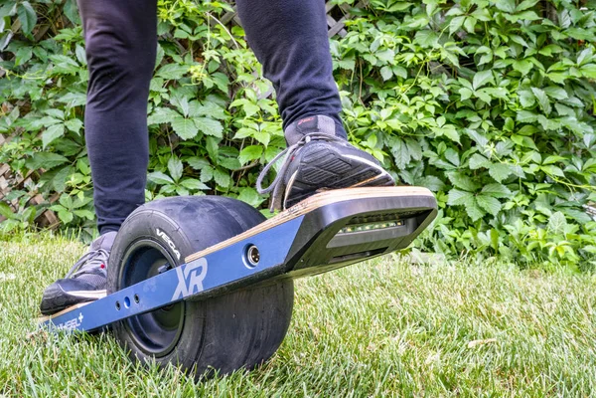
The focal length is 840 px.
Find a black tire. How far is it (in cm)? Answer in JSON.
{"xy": [205, 319], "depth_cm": 121.7}
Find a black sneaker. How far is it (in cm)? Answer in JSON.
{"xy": [319, 164], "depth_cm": 111.6}
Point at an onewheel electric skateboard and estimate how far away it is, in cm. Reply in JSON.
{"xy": [233, 271], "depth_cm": 115.4}
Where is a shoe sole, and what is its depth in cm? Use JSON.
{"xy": [332, 174], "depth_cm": 112.5}
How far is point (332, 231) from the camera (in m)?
1.069
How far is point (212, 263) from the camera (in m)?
1.175
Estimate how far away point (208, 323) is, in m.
1.216
